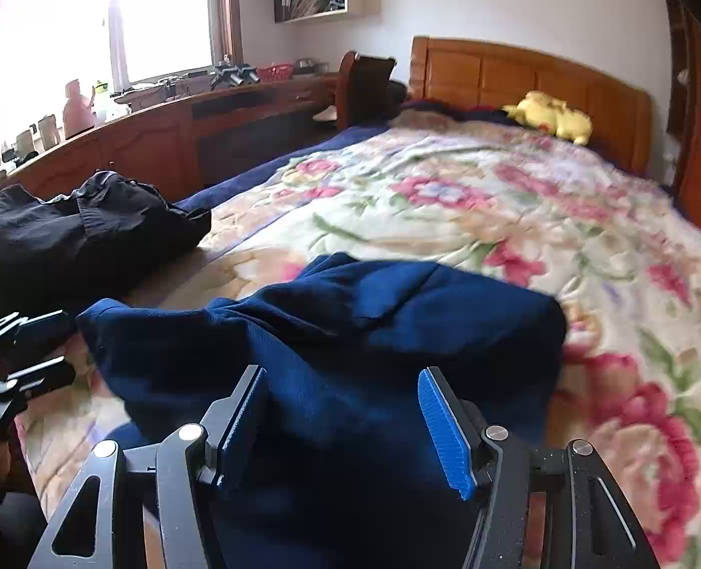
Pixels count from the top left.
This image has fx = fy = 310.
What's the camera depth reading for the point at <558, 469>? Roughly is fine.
From the lens, the point at <558, 469> is about 56 mm away.
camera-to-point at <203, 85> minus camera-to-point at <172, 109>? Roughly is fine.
From the camera, the point at <203, 85> is more distant than the point at <172, 109> by 332 mm.
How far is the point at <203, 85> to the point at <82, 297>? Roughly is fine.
The 3D distance between the point at <203, 85> and the point at <82, 297> comes to 1448 mm.
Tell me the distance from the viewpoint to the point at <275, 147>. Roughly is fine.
Along the camera's viewing axis, the point at <275, 147> is 1509 mm out.
